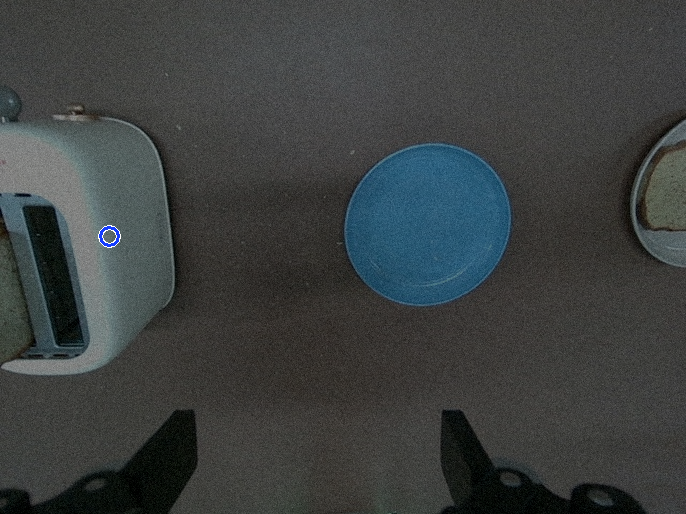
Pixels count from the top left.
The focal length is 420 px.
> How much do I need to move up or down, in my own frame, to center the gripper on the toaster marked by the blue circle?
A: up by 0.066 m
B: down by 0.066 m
A
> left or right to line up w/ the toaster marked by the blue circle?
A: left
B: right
A
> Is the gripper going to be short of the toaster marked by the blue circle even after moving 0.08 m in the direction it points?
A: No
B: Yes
B
